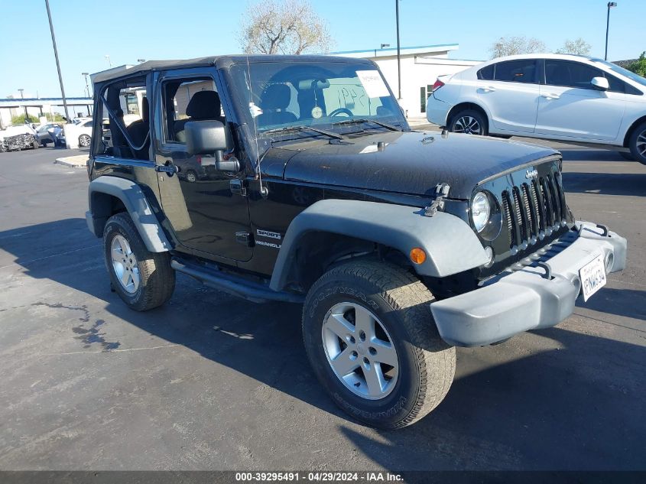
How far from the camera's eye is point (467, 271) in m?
2.79

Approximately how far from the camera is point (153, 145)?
4.15m

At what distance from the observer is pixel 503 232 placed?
282 centimetres

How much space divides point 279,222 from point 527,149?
1.61 meters

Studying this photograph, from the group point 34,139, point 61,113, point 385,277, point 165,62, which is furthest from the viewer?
point 61,113

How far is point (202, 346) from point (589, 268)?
2.75 metres

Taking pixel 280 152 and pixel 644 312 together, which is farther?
pixel 644 312

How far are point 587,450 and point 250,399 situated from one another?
1906 mm

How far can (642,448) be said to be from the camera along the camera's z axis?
2.62 m

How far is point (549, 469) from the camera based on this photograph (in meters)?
2.53

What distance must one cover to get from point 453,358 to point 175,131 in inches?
106

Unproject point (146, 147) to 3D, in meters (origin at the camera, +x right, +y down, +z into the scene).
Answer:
(-1.46, -0.78, 4.34)

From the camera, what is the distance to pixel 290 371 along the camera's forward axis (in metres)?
3.58

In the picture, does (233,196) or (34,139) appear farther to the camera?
(34,139)

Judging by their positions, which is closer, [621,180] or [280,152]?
[280,152]

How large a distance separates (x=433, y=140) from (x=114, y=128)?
3.08 metres

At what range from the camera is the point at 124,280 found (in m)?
4.89

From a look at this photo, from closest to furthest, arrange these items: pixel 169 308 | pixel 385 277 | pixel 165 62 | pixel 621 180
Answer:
pixel 385 277
pixel 165 62
pixel 169 308
pixel 621 180

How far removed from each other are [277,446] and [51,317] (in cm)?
311

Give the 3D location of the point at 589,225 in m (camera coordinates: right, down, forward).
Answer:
(1.81, -0.11, 3.55)

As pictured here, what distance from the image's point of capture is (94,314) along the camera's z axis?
192 inches

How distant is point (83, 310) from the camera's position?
5016 millimetres

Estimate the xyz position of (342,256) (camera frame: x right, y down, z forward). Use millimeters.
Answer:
(119, 87, 3141)
